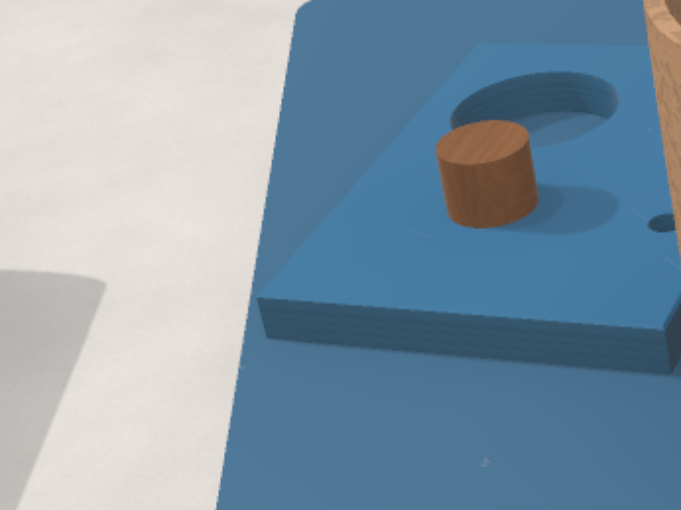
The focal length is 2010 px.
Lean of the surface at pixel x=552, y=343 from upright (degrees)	0°
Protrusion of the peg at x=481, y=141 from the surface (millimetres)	13 mm
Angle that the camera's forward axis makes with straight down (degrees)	62°
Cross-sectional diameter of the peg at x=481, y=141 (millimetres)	17 mm
